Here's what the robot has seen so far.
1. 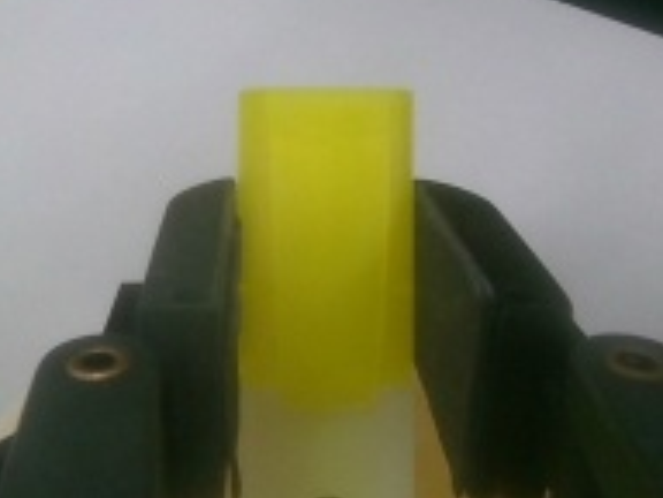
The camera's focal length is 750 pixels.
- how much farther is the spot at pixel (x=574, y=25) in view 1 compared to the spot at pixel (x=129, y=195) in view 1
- 128 millimetres
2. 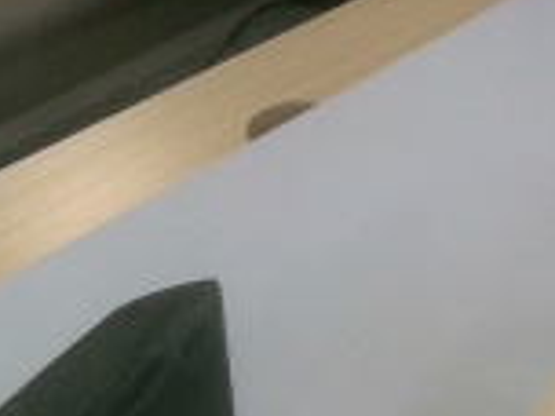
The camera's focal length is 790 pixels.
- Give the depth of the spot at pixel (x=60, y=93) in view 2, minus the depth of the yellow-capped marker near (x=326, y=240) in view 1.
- 1621 millimetres
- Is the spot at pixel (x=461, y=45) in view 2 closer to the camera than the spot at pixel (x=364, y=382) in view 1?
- no
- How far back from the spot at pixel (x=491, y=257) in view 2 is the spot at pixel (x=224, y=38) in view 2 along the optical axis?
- 1466 millimetres
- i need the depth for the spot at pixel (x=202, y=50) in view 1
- 339 millimetres
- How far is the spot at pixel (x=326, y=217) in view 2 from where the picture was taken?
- 368 millimetres
